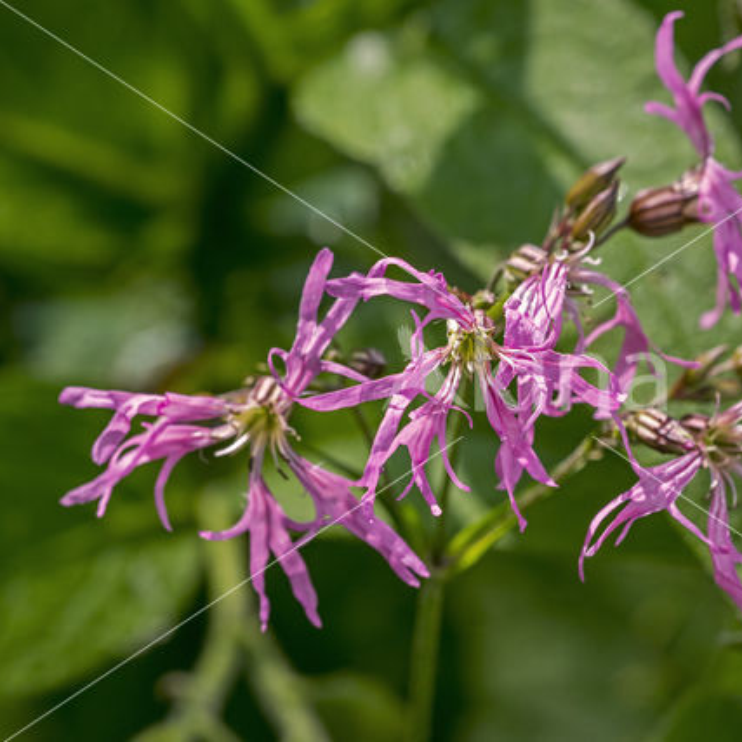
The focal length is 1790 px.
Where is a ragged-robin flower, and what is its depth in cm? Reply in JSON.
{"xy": [259, 442], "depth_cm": 17.3}
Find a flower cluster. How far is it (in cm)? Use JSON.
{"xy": [541, 381], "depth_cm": 15.5}
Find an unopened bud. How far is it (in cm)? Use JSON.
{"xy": [741, 371], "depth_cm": 17.8}
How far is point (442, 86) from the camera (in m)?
0.21
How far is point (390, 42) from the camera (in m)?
0.23
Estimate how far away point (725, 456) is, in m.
0.17
